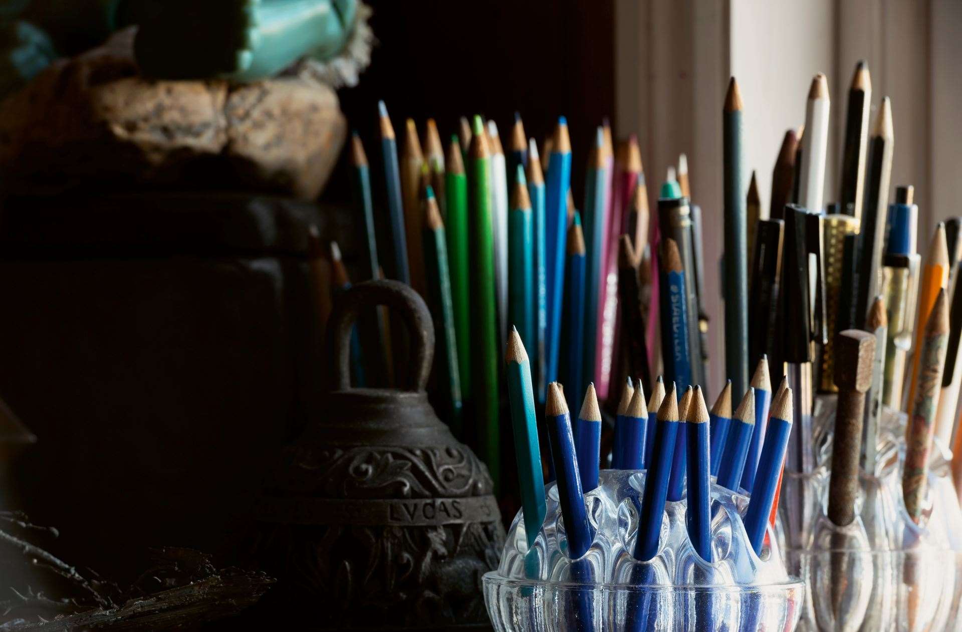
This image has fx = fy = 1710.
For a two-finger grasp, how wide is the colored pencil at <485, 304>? Measured across, the colored pencil at <485, 304> comes to 0.007 meters.
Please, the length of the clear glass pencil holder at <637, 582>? The longest side of the clear glass pencil holder at <637, 582> is approximately 0.086 meters.
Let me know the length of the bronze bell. The actual length of the bronze bell is close to 0.108 meters.
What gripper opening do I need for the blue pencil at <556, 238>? The blue pencil at <556, 238> is approximately 0.007 meters in width.
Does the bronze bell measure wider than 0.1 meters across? no
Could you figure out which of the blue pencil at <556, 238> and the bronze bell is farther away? Looking at the blue pencil at <556, 238> and the bronze bell, the one further back is the blue pencil.
